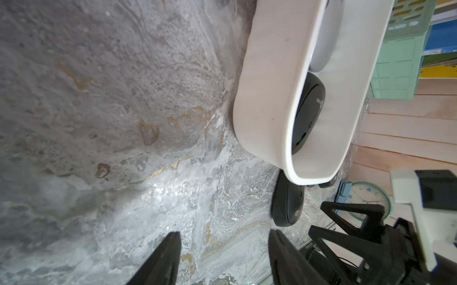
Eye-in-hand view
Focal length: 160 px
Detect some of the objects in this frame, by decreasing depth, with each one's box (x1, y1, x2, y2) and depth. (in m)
1. round green clock: [347, 182, 393, 221]; 0.530 m
2. green plastic basket: [371, 0, 436, 99]; 0.384 m
3. black computer mouse: [271, 170, 304, 227]; 0.219 m
4. white computer mouse: [309, 0, 344, 72]; 0.182 m
5. black computer mouse: [292, 72, 325, 154]; 0.179 m
6. white plastic bin: [233, 0, 393, 185]; 0.102 m

